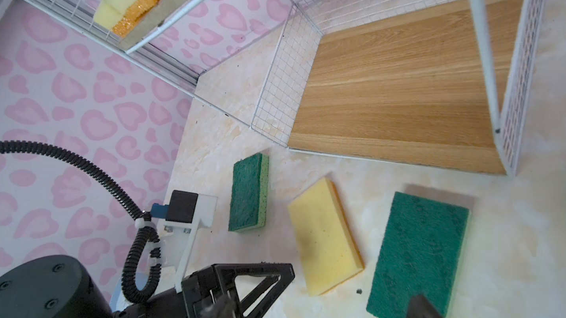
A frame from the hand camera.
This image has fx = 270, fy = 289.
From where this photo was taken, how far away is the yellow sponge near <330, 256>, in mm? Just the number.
302
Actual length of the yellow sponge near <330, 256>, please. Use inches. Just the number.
4
